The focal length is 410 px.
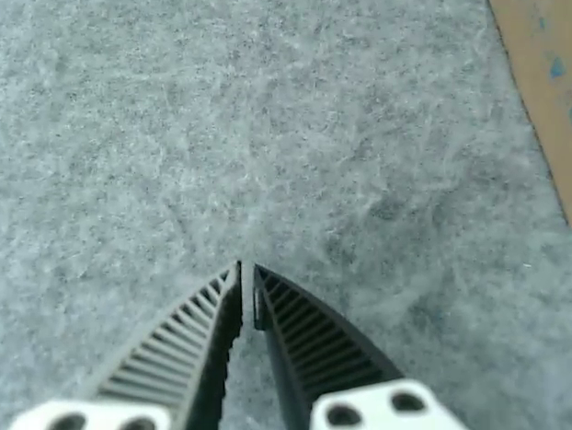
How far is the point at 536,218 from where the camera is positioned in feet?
0.540

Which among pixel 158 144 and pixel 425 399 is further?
pixel 158 144

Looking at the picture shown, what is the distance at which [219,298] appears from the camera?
0.113 m

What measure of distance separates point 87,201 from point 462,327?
15.4 cm

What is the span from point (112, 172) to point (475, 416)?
0.166m

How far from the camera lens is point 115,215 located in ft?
0.555

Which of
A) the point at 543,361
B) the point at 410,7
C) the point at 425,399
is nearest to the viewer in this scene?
the point at 425,399

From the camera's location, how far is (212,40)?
0.197 metres

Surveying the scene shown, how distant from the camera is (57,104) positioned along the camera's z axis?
189 mm

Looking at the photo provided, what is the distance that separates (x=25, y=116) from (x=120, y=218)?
7.0 cm

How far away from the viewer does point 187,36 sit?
19.9 centimetres

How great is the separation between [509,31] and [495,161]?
2.76 inches

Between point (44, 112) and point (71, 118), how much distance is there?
1.3 centimetres

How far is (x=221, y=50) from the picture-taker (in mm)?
195

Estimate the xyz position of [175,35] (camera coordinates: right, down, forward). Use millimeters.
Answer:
(-53, -86, 199)

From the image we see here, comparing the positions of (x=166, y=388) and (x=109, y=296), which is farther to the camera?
(x=109, y=296)

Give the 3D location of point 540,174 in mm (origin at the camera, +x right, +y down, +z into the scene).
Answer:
(104, -17, 169)

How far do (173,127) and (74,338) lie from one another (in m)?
0.093

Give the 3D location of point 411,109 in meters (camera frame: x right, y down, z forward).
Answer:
(0.055, -0.046, 0.182)

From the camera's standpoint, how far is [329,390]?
8.2 cm

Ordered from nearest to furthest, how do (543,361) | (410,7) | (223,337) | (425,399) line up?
1. (425,399)
2. (223,337)
3. (543,361)
4. (410,7)

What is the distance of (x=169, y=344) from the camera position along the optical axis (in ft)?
0.312

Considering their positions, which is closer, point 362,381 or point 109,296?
point 362,381
